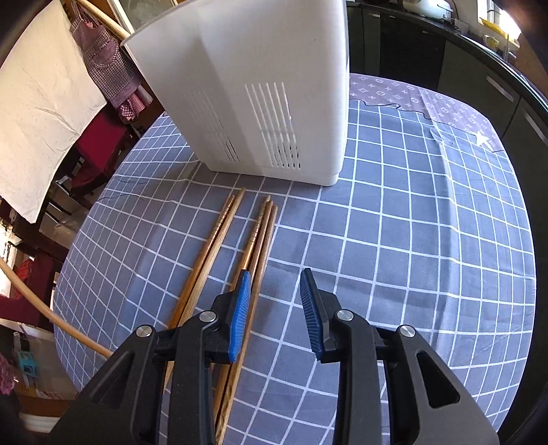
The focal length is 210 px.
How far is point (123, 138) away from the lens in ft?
3.478

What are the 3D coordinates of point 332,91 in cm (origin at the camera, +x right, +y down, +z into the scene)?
(3.1, -7.0, 9.0)

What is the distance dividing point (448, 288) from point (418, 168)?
4.47 inches

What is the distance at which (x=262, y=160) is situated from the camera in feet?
0.544

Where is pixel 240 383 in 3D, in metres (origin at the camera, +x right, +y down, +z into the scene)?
(-0.022, 0.110, 0.116)

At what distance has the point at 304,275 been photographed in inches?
4.51

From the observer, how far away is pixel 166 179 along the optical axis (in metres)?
0.226

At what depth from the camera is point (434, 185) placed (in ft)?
0.488

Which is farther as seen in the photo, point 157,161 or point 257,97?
point 157,161

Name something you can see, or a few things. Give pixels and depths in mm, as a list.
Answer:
- blue checked tablecloth [411, 240]: 135 mm
- holder [260, 89]: 101 mm

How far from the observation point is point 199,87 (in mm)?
108

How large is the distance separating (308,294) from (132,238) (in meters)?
0.200

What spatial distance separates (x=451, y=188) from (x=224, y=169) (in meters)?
0.224

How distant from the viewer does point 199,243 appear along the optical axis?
174 mm

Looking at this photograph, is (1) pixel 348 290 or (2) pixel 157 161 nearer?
(1) pixel 348 290

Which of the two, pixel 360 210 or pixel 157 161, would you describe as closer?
pixel 360 210

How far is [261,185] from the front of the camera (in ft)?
0.617
